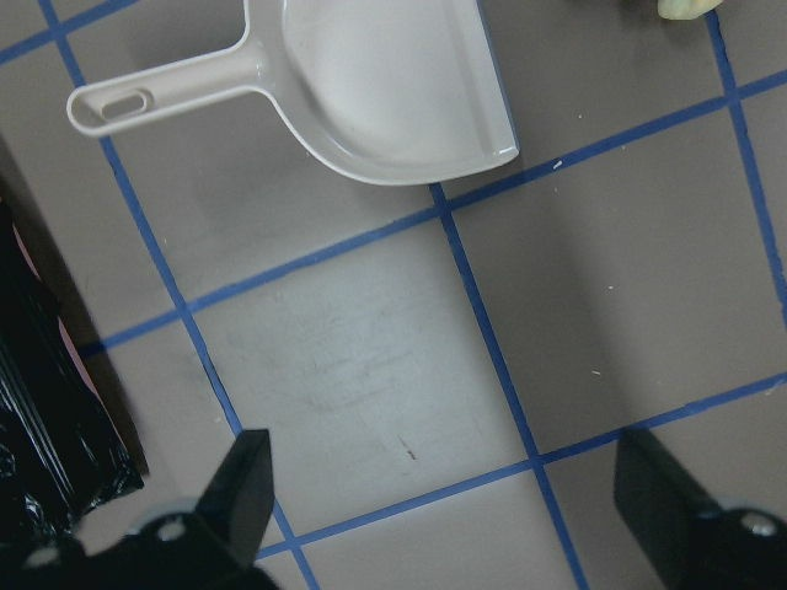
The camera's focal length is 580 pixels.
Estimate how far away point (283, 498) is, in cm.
53.2
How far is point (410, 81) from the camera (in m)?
0.447
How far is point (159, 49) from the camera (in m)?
0.453
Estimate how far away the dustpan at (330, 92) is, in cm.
40.4
